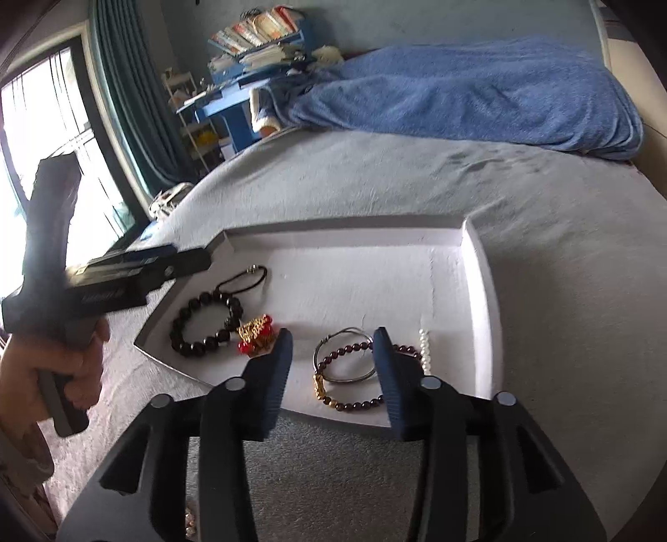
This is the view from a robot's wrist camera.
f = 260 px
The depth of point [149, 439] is 47 millimeters.
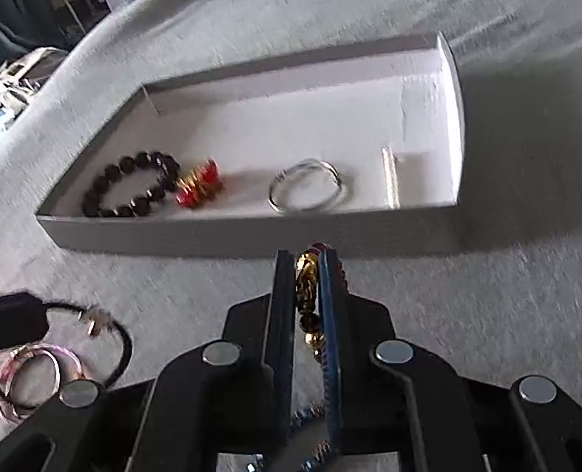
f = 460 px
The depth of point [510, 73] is 319 millimeters.
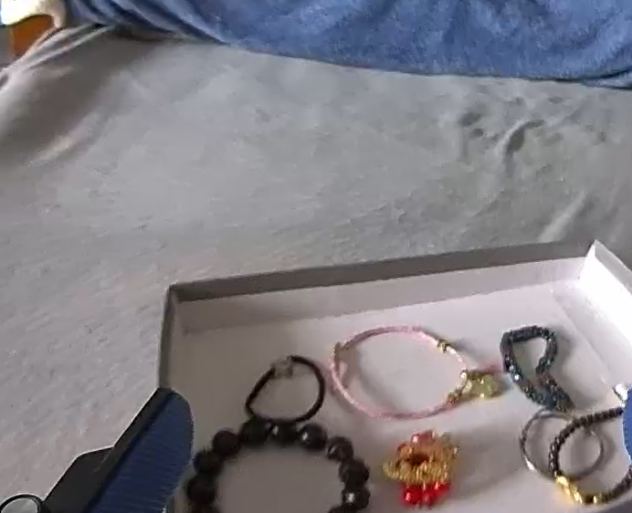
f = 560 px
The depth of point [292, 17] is 826 millimeters.
